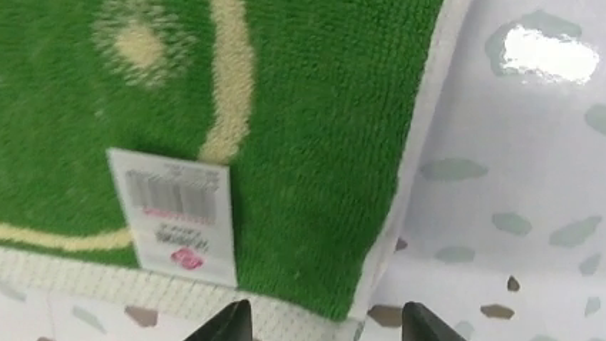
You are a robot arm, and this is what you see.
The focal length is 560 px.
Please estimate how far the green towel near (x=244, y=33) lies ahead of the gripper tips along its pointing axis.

Roughly 0.030m.

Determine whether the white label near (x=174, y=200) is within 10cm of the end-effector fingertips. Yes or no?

Yes.

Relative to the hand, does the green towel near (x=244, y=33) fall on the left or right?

Should be left.

